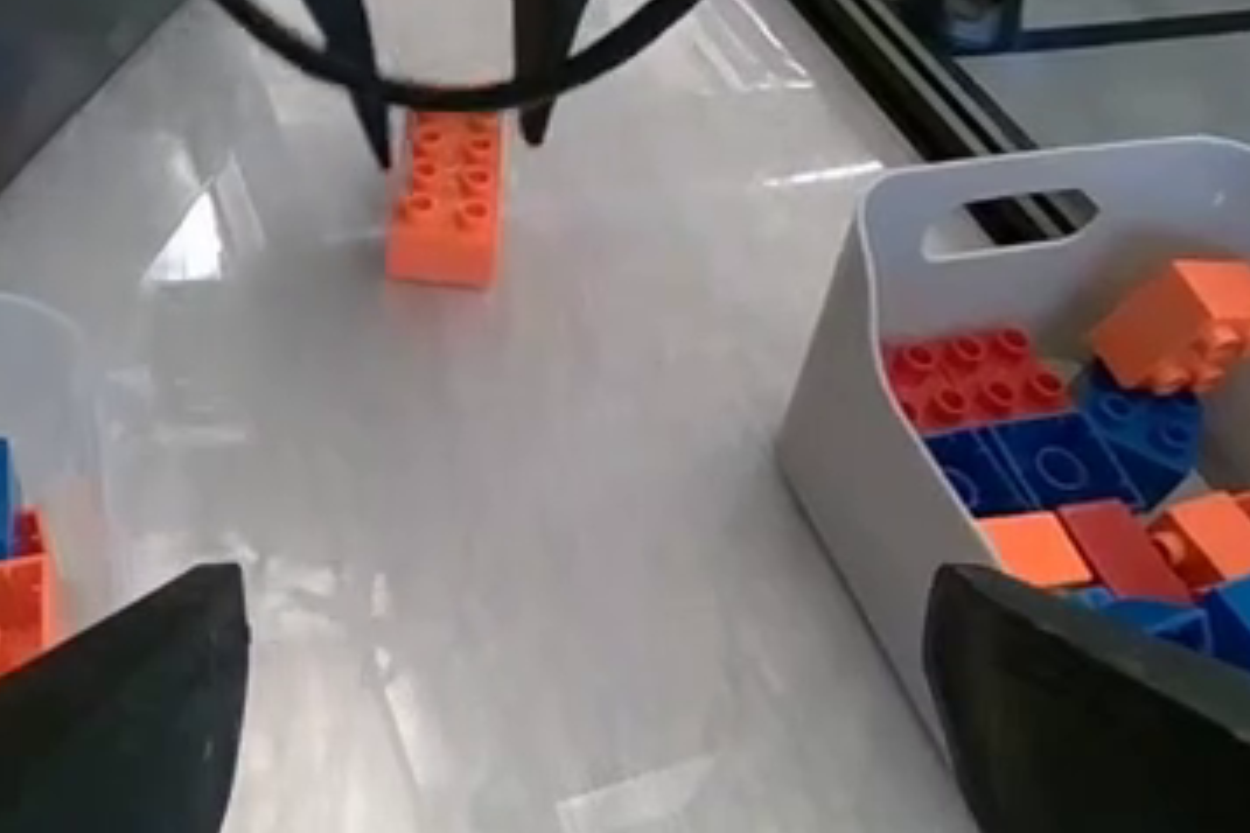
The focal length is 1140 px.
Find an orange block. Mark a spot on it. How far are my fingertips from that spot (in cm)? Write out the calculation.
Where the fingertips would meet: pixel (582, 631), depth ~ 10.9 cm
Orange block: pixel (442, 253), depth ~ 34.0 cm
Ahead = object depth - fingertip depth = 34.0 - 10.9 = 23.1 cm
Right of the fingertips ~ -1.9 cm
Down from the fingertips ~ -7.3 cm
Total distance = sqrt(ahead**2 + right**2 + down**2) = sqrt(23.1**2 + (-1.9)**2 + (-7.3)**2) = 24.3 cm
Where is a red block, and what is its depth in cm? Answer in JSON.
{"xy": [1118, 551], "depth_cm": 27.0}
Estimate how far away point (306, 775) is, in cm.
24.8
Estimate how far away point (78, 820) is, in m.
0.072
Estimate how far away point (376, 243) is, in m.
0.359
